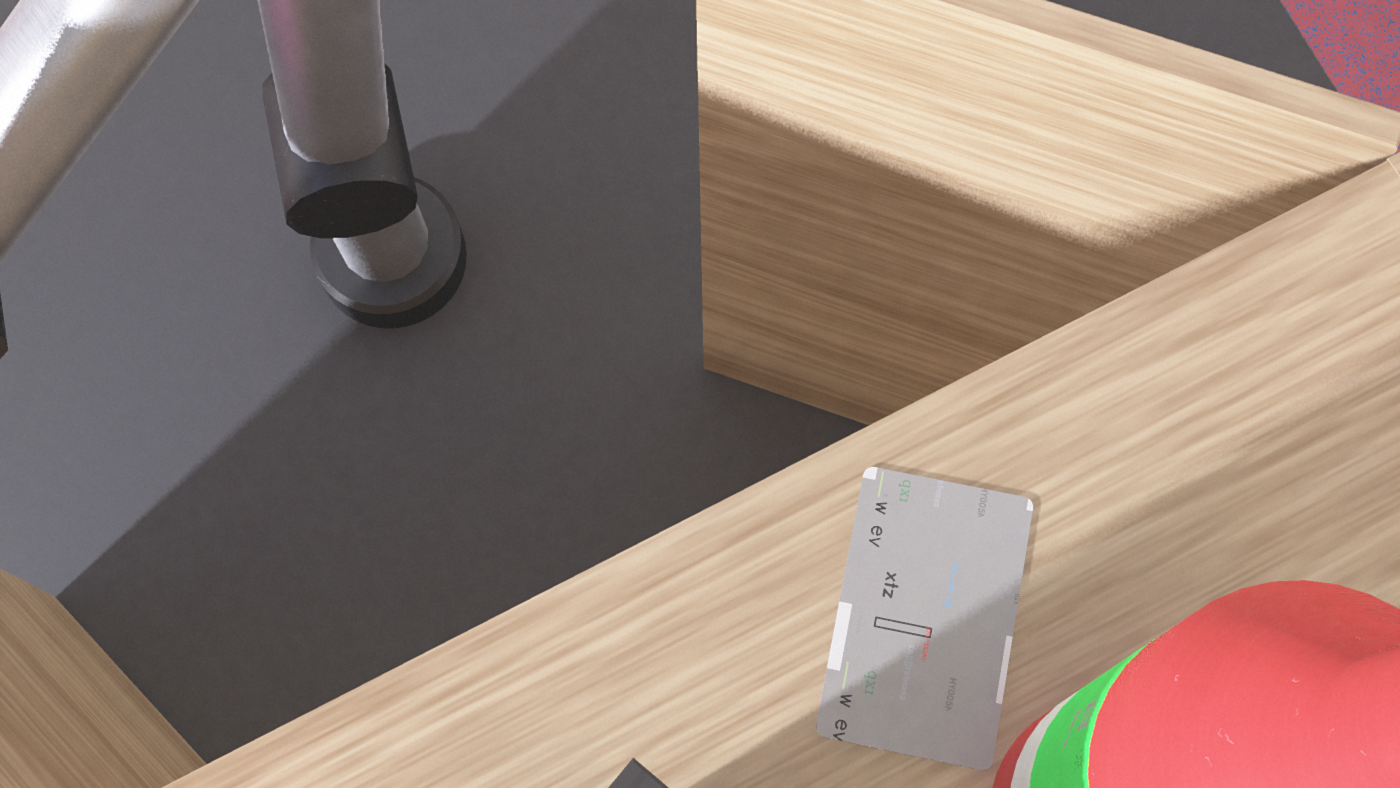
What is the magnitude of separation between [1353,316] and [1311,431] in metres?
0.042

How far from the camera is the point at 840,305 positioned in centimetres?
92.6

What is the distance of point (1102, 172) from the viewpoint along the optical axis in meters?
0.690

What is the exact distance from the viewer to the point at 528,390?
111.4 cm

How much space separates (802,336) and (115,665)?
44.8cm

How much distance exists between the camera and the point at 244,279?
1.137m

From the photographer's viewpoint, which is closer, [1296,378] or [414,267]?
[1296,378]

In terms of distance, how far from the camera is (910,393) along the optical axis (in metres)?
1.018

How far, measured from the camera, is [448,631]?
107.2cm

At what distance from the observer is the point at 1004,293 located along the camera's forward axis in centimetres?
83.5

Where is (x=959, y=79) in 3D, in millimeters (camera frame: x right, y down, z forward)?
(95, -115, 662)

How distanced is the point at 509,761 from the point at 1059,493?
0.622 feet

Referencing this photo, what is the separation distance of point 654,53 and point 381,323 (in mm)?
254

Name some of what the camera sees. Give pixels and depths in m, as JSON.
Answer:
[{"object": "card", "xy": [926, 618], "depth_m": 0.556}]

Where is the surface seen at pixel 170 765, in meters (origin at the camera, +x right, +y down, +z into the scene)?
(-0.277, 0.194, 0.944)

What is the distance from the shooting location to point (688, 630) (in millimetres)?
556

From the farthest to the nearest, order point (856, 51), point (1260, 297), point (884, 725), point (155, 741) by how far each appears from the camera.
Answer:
point (155, 741) → point (856, 51) → point (1260, 297) → point (884, 725)

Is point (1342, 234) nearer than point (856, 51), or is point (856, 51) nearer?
point (1342, 234)
